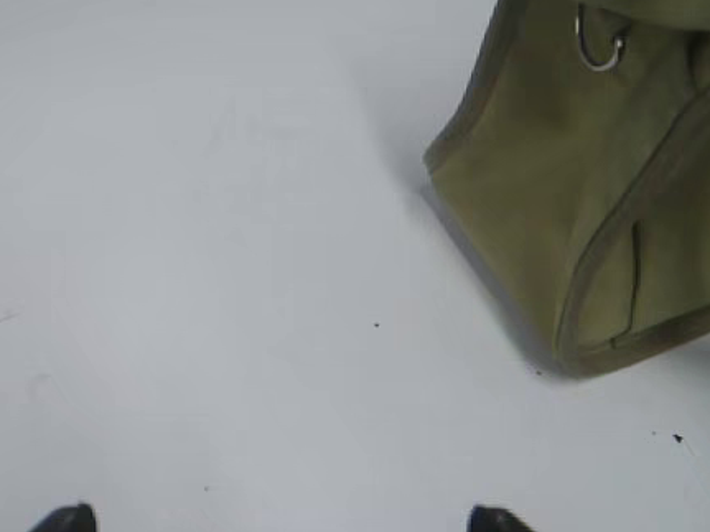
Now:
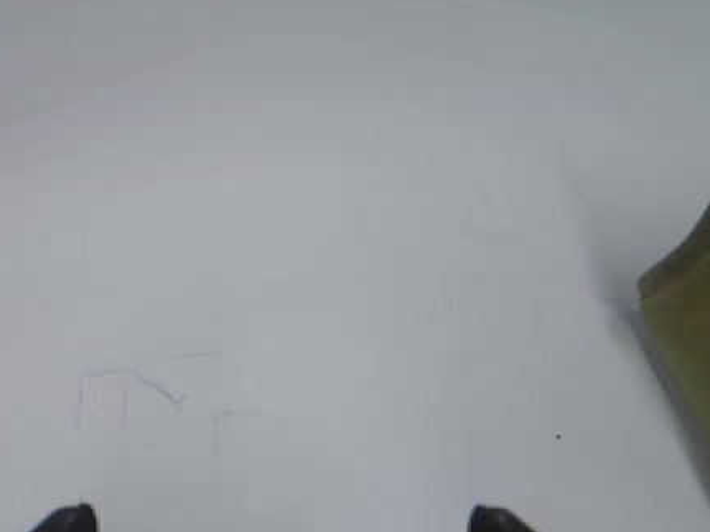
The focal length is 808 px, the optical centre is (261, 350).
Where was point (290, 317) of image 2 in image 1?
[89, 259]
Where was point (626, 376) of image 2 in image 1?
[428, 252]
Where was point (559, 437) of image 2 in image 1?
[377, 326]
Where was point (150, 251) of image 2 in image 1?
out of view
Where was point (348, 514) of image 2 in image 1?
[189, 452]
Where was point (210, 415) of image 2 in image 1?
[23, 384]
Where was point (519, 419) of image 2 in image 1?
[338, 316]
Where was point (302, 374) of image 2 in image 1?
[113, 318]
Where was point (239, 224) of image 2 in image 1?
[11, 167]
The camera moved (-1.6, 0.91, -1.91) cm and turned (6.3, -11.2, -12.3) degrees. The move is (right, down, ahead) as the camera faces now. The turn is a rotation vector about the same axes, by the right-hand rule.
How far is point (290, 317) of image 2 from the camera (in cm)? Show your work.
Same point in image 1: (89, 259)
Lens distortion: small
Without the rotation = (89, 259) rotated by (-6.3, 11.2, 12.3) degrees = (262, 332)
Parallax in x = 262 − 290 = -28 px
Pixels from centre = 262 − 261 = 1 px
Depth = (focal length × move right − pixels from centre × move ahead) ÷ parallax = (808 × (-1.6) − 1 × (-1.91)) ÷ (-28) = (-1292.8 − (-1.91)) ÷ (-28) = -1290.89 ÷ (-28) = 46.1 cm
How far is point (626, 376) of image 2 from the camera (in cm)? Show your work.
Same point in image 1: (428, 252)
Lens distortion: small
Without the rotation = (428, 252) rotated by (-6.3, 11.2, 12.3) degrees = (608, 395)
Parallax in y = 395 − 376 = 19 px
Pixels from centre = 395 − 350 = 45 px
Depth = (focal length × move down − pixels from centre × move ahead) ÷ parallax = (808 × 0.91 − 45 × (-1.91)) ÷ 19 = (735.28 − (-85.95)) ÷ 19 = 821.23 ÷ 19 = 43.2 cm
